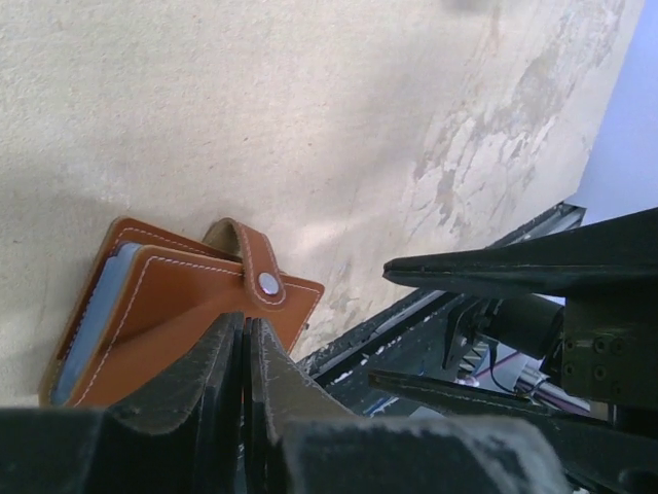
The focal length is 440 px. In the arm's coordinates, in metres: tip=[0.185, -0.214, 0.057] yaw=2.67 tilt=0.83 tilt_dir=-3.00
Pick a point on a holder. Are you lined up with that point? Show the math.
Holder: pixel (170, 308)
Going straight down, the gripper lands at: (208, 300)
Gap right in the picture: about -0.014 m
Gap up in the picture: about 0.002 m
Picture right, in the arm's axes = (cos(yaw), sin(yaw)) = (cos(2.67), sin(2.67)) = (-0.891, 0.454)
Picture up, in the arm's axes = (-sin(yaw), cos(yaw)) = (-0.454, -0.891)
Move = gap right * picture right + gap up * picture up = -0.014 * (-0.891, 0.454) + 0.002 * (-0.454, -0.891) = (0.012, -0.008) m
Goal = tip + move = (0.185, -0.214) + (0.012, -0.008) = (0.197, -0.222) m
Length of the move = sqrt(0.012^2 + (-0.008)^2) = 0.014 m
Lined up (within 0.02 m)? 0.014 < 0.02, so yes
